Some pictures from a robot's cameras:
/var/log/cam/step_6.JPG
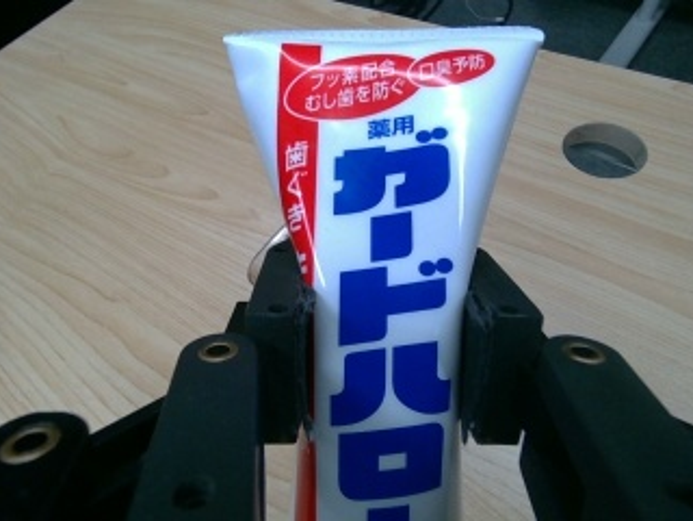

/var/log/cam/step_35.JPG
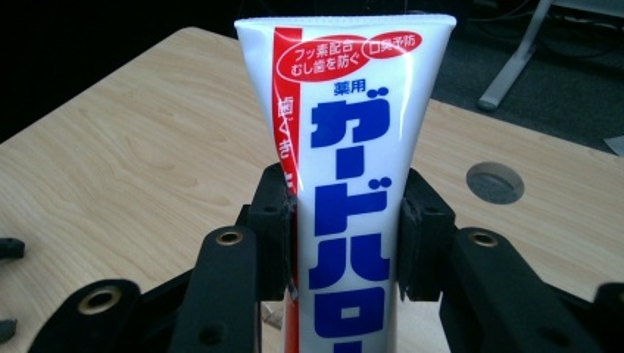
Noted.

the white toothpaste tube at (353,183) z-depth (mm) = 81
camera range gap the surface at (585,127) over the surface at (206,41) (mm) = 600
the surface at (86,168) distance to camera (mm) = 374
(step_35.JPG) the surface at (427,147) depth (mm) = 332
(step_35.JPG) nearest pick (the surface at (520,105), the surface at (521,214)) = surface at (521,214)
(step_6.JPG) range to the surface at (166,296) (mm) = 280
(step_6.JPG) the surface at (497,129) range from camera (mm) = 78
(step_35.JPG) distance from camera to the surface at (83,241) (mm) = 313
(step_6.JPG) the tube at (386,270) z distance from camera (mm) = 82
